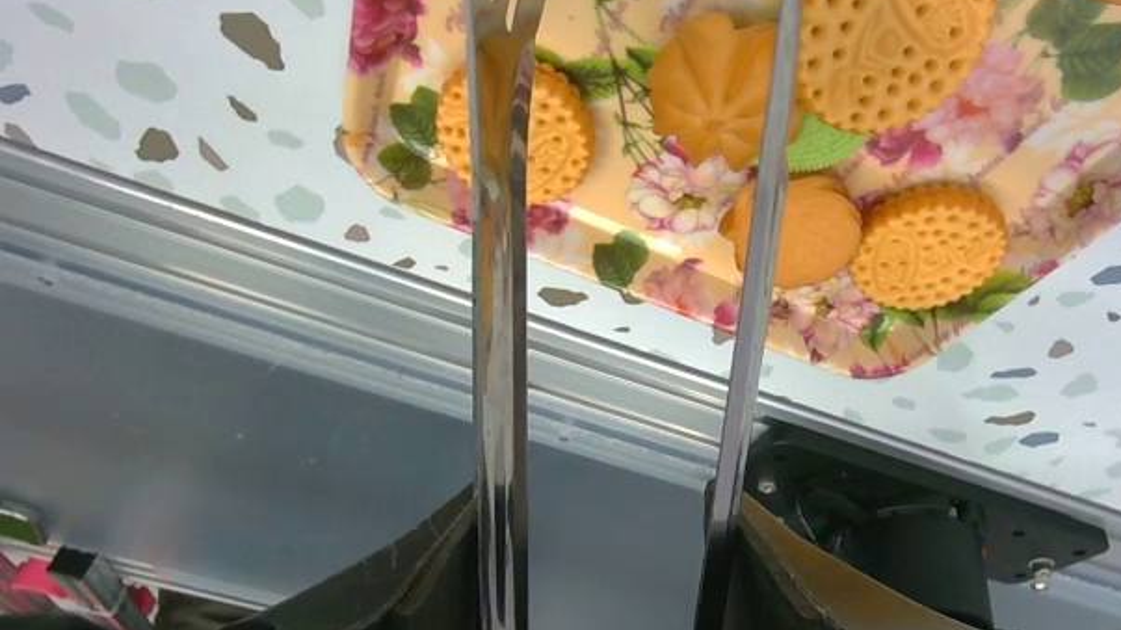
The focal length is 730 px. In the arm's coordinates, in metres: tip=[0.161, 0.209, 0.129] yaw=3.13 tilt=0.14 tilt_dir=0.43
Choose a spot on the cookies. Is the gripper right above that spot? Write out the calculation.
Cookies: at (896, 34)
Where the gripper would land: (655, 145)
Gap right in the image ≈ 0.054 m
Gap up in the image ≈ 0.049 m
Image right, in the arm's axes = (cos(yaw), sin(yaw)) = (cos(3.13), sin(3.13)) = (-1.000, 0.012)
Image up, in the arm's axes = (-sin(yaw), cos(yaw)) = (-0.012, -1.000)
Move = gap right × image right + gap up × image up = 0.054 × (-1.000, 0.012) + 0.049 × (-0.012, -1.000) = (-0.055, -0.048) m
Goal = tip + move = (0.161, 0.209) + (-0.055, -0.048) = (0.106, 0.161) m
Distance to move = √((-0.055)² + (-0.048)²) = 0.073 m
Lined up (within 0.02 m)? 0.073 ≥ 0.02, so no
